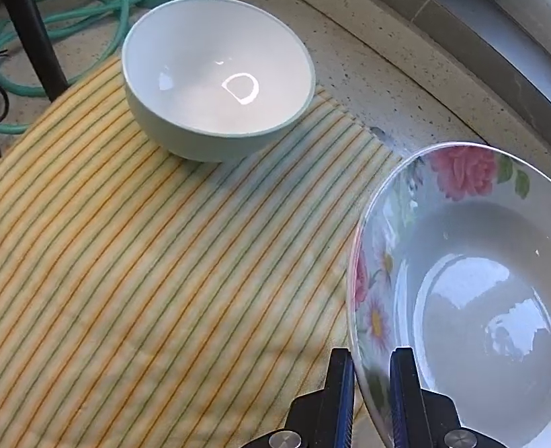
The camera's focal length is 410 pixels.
Taking 10 inches as the threshold, is the striped cloth at pixel (78, 290) beyond it from the camera?

no

Which one's further back, the point at (214, 282) or the point at (512, 165)? Use a full sentence.

Depth comparison of the point at (214, 282) and the point at (512, 165): the farther is the point at (214, 282).

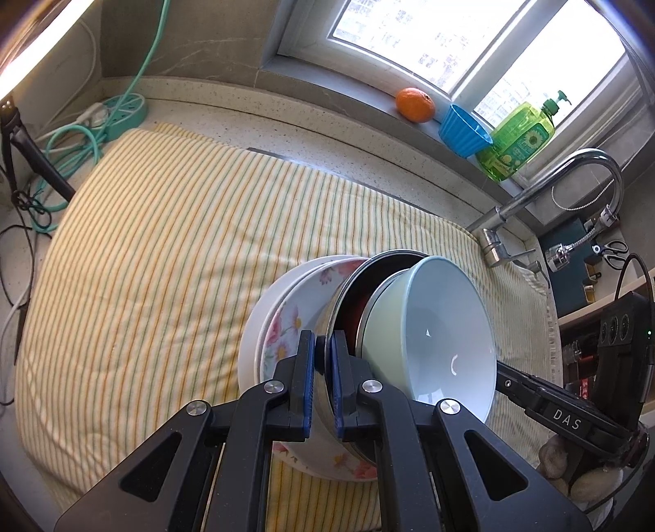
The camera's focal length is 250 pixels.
Taking 20 inches as the threshold, is the striped cloth at pixel (164, 253) beyond it from the camera?

no

Which one's further back, the steel bowl at pixel (324, 337) or the point at (207, 276)? Use a full sentence.

Depth comparison of the steel bowl at pixel (324, 337) and the point at (207, 276): the farther is the point at (207, 276).

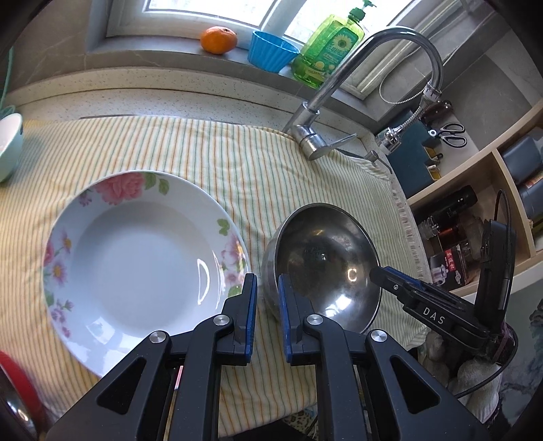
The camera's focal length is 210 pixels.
Taking 15 inches as the threshold, is the striped cloth at pixel (238, 163) beyond it from the camera?

no

Which one's further back, the blue cup at pixel (272, 51) or the steel bowl at pixel (329, 258)? Use a full sentence.

Depth comparison of the blue cup at pixel (272, 51) and the steel bowl at pixel (329, 258): the farther is the blue cup.

